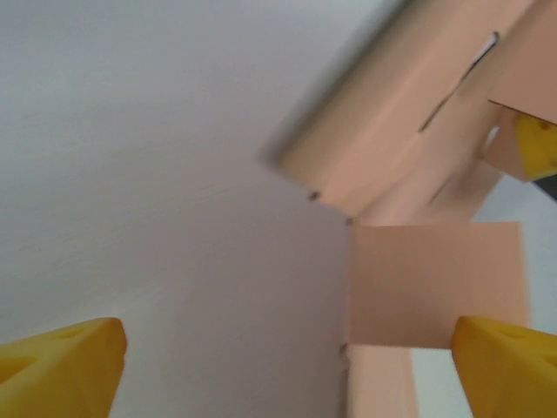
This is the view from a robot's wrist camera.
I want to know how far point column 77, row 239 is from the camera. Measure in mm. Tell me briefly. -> 149 millimeters or so.
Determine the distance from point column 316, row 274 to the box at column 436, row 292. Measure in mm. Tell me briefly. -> About 125 millimeters, straight-line.
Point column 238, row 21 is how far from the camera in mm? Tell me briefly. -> 230 millimeters.
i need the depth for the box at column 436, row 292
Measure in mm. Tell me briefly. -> Roughly 98 millimeters from the viewpoint.
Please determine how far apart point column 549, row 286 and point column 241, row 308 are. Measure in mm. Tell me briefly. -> Around 436 millimeters.
